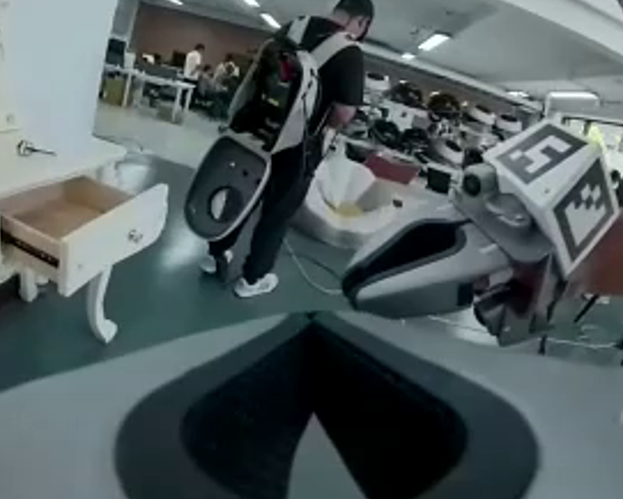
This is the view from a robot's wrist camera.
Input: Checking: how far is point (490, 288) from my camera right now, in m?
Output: Relative to the camera, point (490, 288) sits at a depth of 0.235 metres.
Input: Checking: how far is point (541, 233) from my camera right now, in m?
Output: Relative to the camera, point (541, 233) sits at a depth of 0.200 metres.
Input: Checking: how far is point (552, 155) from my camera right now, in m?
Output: Relative to the camera, point (552, 155) sits at a depth of 0.193 metres.
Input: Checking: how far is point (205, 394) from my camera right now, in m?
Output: Relative to the camera, point (205, 394) sits at a depth of 0.073 metres.
